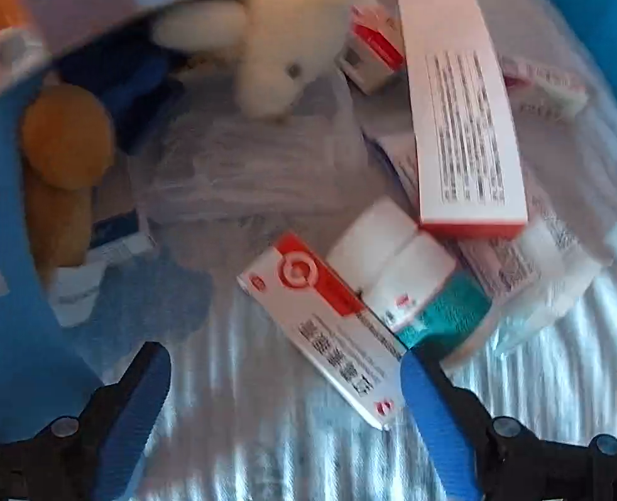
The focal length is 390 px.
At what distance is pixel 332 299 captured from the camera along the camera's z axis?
0.118m

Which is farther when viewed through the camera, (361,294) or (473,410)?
(361,294)

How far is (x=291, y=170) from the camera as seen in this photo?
13.7 cm

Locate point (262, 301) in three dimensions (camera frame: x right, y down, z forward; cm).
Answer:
(-1.4, 1.6, 12.1)

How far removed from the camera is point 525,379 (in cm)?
12.6

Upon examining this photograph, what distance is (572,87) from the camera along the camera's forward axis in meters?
0.176

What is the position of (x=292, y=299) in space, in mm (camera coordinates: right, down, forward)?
(-5, 15, 119)

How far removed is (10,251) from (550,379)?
178mm

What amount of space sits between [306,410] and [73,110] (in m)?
0.108

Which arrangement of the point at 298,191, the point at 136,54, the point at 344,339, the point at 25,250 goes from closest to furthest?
the point at 25,250 < the point at 136,54 < the point at 344,339 < the point at 298,191

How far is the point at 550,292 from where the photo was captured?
12.0cm

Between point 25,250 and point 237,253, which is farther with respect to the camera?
point 237,253

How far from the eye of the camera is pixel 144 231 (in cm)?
11.4

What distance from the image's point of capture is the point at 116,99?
0.092 m

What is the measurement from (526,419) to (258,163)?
0.459 feet

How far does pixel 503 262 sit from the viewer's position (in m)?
0.121

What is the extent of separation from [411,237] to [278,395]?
0.064 metres

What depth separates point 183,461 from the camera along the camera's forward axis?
0.347ft

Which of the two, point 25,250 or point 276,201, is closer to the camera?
point 25,250

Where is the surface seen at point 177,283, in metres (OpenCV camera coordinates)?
(-0.044, 0.011, 0.125)

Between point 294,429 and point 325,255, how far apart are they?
2.34 inches

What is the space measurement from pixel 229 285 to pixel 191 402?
1.61 inches

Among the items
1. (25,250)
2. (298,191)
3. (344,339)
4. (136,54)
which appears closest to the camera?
(25,250)
